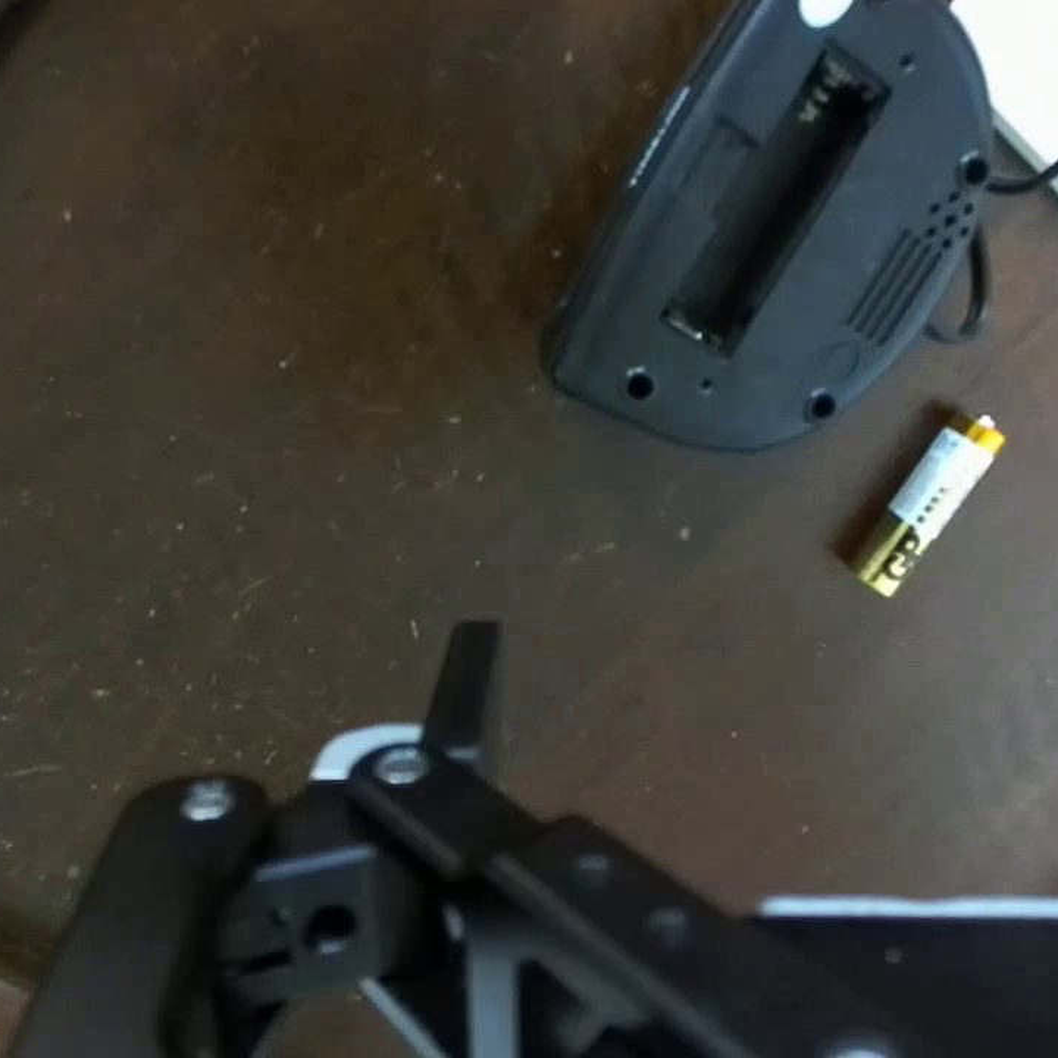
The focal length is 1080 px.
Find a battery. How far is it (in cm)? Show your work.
Location: (929, 506)
Endpoints: (869, 585), (986, 416)
Span in pixels = √((986 − 869)² + (585 − 416)²) = 206 px
Physical span ≈ 5.0 cm
Depth = focal length × physical span ÷ span in pixels = 1080 × 5.0 ÷ 206 = 26.2 cm
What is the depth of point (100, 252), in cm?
22.4
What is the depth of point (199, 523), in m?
0.25
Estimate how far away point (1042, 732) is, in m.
0.31
